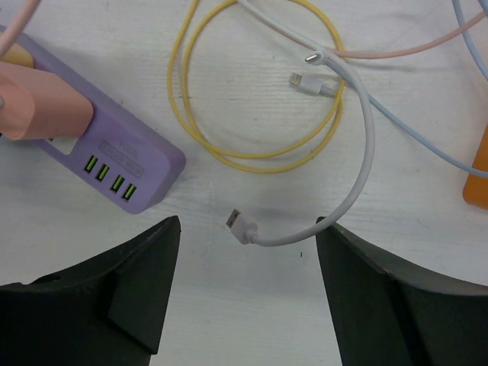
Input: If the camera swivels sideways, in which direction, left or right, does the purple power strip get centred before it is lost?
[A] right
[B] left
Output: B
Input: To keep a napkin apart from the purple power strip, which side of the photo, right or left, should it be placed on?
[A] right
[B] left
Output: A
